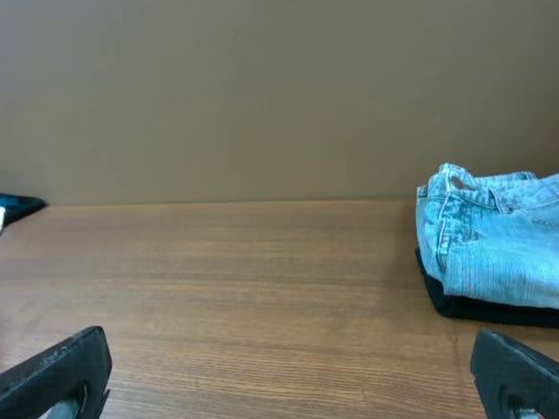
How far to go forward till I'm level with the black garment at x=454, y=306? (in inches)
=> 8.5 in from the fingertips.
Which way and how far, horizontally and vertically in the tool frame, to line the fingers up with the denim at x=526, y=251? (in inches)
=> Aligning the claw with the denim at x=526, y=251 in the end effector's frame takes 7.8 in right and 3.9 in down.
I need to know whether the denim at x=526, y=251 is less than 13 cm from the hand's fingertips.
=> No.
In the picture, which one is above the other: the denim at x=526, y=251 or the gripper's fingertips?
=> The denim at x=526, y=251 appears above the gripper's fingertips in the picture.
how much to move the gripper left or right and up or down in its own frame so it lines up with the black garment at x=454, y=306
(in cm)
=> Move the gripper 14.6 cm right and 16.2 cm down.
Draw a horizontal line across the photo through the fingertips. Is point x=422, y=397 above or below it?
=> Point x=422, y=397 appears below the fingertips in the photo.
